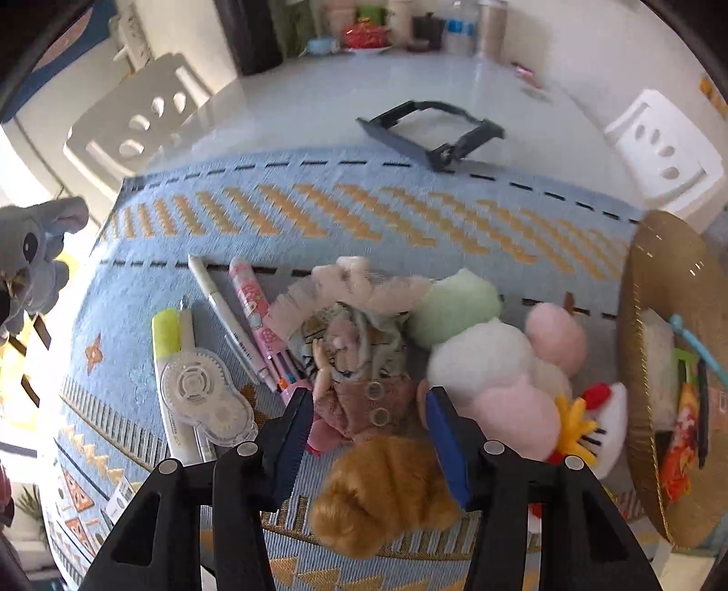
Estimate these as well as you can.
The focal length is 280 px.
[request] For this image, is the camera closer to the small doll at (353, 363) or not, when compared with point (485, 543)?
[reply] No.
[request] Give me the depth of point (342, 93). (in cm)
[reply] Estimated at 30.9 cm.
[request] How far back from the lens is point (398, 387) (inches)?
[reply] It's about 5.2 in away.
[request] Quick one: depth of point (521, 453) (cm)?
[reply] Maybe 8.8 cm.
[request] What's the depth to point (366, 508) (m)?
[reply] Close to 0.093 m.
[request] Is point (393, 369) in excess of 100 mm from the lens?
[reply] Yes.
